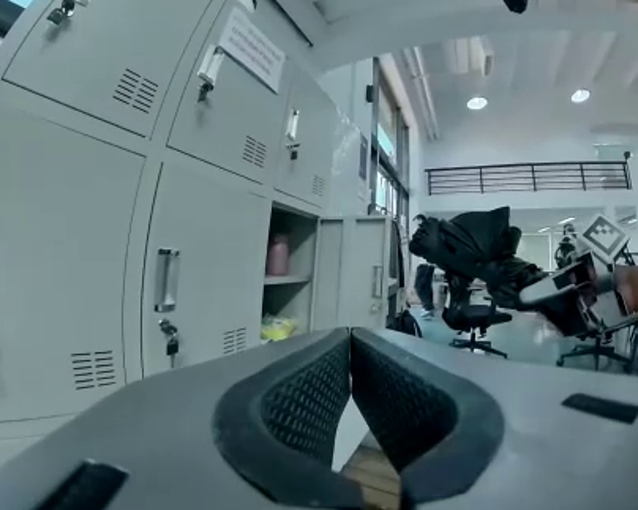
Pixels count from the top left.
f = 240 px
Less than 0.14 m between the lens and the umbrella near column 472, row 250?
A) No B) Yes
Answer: A) No
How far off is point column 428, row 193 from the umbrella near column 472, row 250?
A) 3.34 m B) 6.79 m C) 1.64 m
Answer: B) 6.79 m
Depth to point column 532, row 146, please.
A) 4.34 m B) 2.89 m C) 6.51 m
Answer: A) 4.34 m
